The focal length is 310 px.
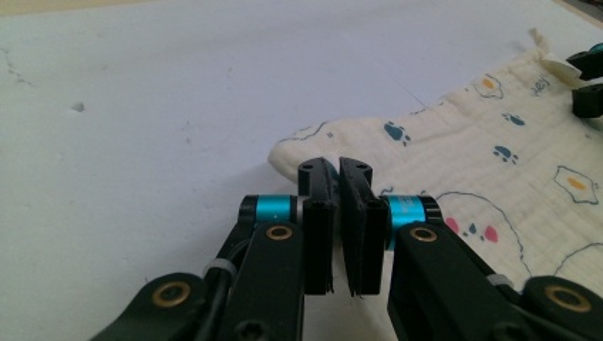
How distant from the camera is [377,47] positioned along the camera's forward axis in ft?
0.799

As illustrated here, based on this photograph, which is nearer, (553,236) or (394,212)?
(394,212)

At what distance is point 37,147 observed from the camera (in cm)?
14.1

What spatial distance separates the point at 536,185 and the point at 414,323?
0.167 m

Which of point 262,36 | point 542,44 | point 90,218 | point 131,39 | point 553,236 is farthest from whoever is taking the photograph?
point 542,44

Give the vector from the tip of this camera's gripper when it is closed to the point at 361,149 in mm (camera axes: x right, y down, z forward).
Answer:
(24, -19, 58)

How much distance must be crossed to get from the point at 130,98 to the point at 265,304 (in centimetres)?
15.8

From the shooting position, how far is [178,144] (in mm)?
156

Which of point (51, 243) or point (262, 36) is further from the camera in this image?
point (262, 36)

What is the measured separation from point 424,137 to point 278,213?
5.50 inches

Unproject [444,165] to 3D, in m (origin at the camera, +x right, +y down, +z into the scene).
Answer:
(0.083, -0.003, 0.180)

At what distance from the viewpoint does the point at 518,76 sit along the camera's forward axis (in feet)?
0.849

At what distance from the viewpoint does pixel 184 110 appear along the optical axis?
0.170 metres

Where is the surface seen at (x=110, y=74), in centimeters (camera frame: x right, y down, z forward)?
(-11.0, -5.5, 17.5)

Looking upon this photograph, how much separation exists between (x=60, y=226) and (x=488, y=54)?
326mm

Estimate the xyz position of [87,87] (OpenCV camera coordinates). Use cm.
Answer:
(-11.7, -4.5, 16.7)

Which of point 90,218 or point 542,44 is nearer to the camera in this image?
point 90,218

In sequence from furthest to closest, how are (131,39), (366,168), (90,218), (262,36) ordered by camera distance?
(262,36) > (131,39) > (90,218) > (366,168)

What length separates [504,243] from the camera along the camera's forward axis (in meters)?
0.156

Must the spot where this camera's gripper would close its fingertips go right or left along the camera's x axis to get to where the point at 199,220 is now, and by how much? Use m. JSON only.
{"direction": "left", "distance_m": 0.054}

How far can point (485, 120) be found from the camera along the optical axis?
214 mm

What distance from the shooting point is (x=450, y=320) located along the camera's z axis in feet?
0.162

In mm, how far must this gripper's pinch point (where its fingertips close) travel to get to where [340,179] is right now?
12

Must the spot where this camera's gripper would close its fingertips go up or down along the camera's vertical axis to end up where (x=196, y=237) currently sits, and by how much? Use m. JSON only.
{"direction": "down", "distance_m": 0.021}

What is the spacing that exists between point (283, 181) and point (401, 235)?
8.7 cm

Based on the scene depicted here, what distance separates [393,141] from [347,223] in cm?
10.7

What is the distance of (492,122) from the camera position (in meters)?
0.214
